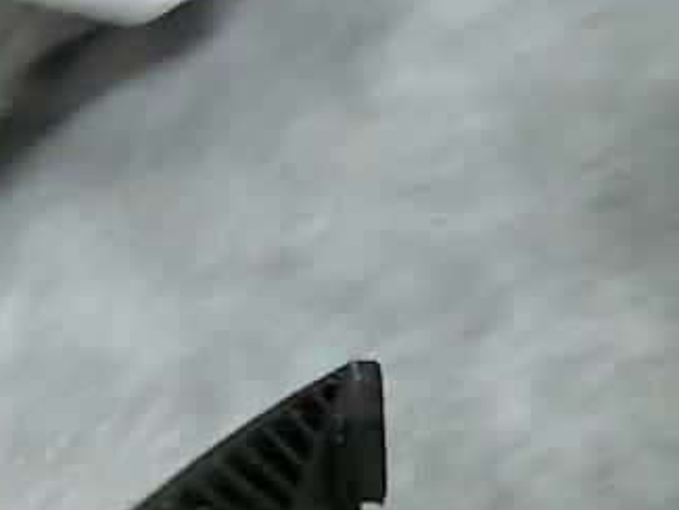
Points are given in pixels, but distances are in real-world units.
pixel column 341, row 11 ↔ pixel column 556, row 88 distance - 49 millimetres
pixel column 308, row 111 distance from lens - 206 millimetres
depth reading for pixel column 308, row 28 - 203 millimetres
measured depth of pixel column 404, row 222 - 208 millimetres
pixel column 341, row 11 z-depth - 201 millimetres
pixel column 423, row 218 camera range - 208 millimetres
depth of pixel column 341, row 343 - 214 millimetres
